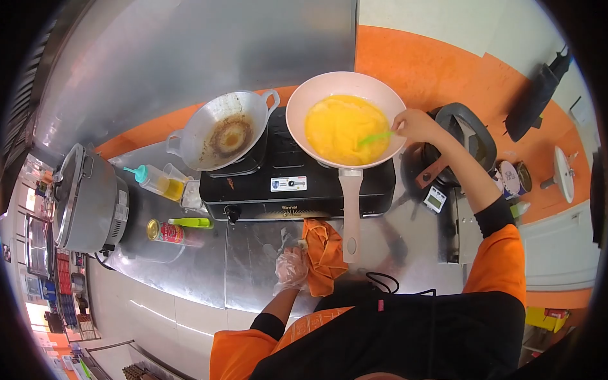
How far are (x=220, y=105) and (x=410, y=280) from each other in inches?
32.27

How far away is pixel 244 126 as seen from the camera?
1.917 ft

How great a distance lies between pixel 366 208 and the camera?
1.751 ft

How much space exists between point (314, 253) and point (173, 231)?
495 mm

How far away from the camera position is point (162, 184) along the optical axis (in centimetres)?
60.1

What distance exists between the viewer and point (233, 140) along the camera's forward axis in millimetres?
577

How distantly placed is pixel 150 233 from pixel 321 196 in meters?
0.590

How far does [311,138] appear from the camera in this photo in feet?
1.687

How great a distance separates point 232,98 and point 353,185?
46.3 centimetres

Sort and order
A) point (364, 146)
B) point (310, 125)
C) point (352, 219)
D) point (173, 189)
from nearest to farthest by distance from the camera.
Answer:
point (352, 219) < point (364, 146) < point (310, 125) < point (173, 189)

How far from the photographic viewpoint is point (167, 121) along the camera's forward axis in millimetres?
877

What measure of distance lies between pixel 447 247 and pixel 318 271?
17.67 inches

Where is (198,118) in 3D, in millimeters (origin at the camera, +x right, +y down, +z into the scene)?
(-338, -234, 547)

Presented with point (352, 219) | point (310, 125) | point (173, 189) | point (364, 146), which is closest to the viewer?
point (352, 219)

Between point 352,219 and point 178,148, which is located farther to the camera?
point 178,148

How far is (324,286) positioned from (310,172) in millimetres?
331

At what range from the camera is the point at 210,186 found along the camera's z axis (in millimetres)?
565

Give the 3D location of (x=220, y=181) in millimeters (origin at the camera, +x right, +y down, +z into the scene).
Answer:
(-248, -26, 558)

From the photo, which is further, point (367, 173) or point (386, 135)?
point (367, 173)

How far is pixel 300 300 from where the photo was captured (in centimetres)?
53.0

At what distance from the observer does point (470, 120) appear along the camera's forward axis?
0.504 m

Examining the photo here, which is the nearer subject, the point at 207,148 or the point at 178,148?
the point at 178,148

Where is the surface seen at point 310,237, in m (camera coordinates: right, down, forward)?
(0.019, 0.140, 0.574)
